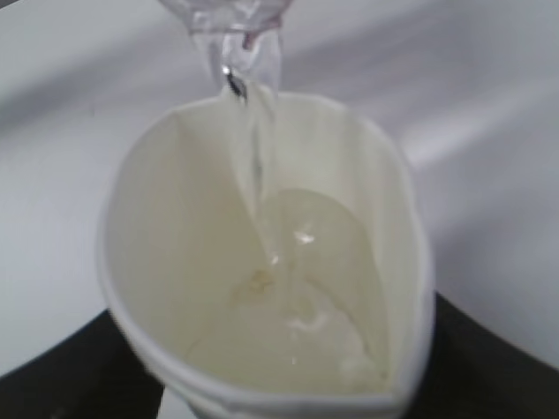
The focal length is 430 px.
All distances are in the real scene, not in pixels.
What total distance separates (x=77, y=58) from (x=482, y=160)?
1.301 feet

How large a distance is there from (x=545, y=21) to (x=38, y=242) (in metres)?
0.37

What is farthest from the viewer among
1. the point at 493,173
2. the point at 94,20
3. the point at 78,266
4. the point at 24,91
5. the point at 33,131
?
the point at 94,20

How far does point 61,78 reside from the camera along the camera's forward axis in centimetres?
42.1

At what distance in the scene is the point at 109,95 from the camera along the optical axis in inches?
14.97

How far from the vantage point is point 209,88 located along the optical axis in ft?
1.14

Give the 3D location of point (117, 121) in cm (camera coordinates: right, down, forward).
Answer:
(-13.3, -7.2, 35.3)

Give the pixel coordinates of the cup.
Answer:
(261,272)

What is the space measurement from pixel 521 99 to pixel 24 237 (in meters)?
0.33

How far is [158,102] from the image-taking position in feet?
1.16

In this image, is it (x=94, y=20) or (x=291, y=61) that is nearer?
(x=291, y=61)

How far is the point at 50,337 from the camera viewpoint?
9.46 inches

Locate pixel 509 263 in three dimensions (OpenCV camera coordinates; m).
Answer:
(0.105, 0.025, 0.201)

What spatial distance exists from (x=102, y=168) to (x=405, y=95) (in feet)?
0.72

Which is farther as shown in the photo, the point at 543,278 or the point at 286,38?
the point at 286,38

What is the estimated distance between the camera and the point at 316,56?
0.34 metres

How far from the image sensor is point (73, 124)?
0.36m

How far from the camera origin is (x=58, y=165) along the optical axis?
335 mm
